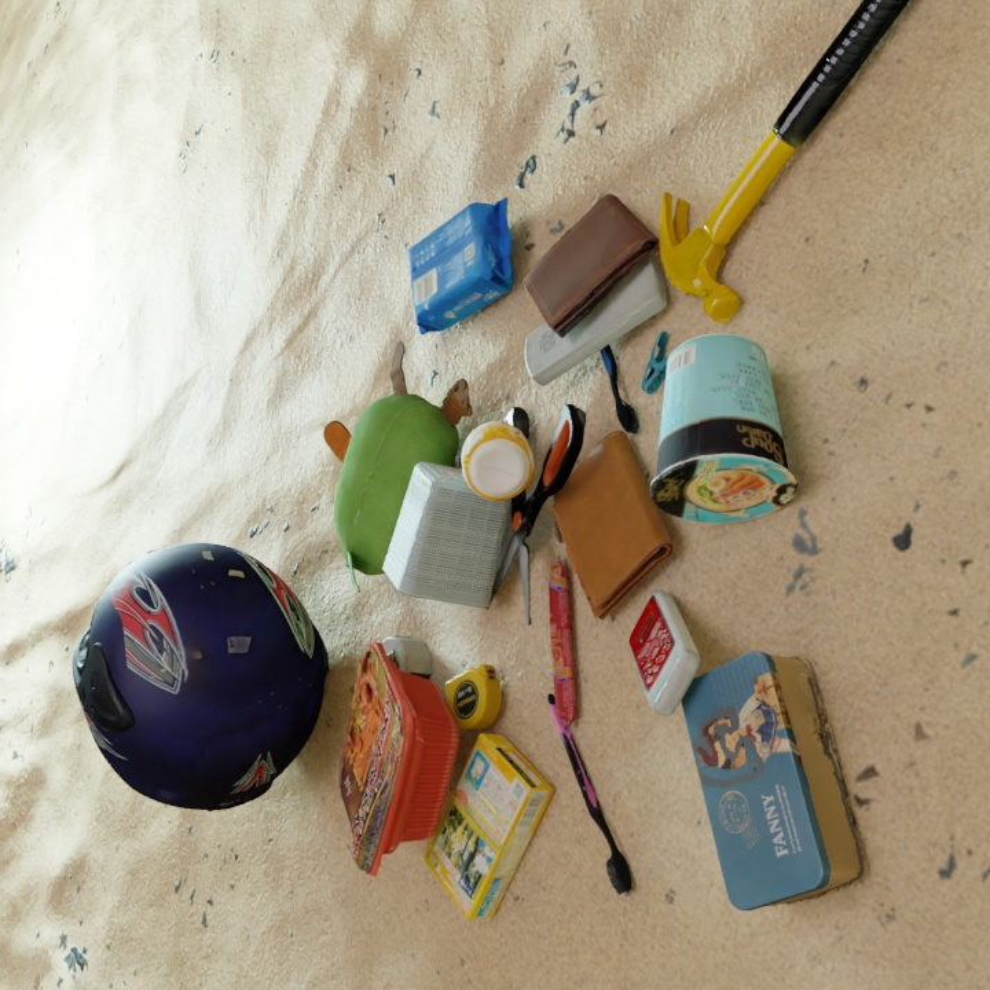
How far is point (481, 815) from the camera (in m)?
1.11
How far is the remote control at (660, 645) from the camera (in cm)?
97.6
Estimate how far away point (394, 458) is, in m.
1.24
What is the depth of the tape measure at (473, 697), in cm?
117.0
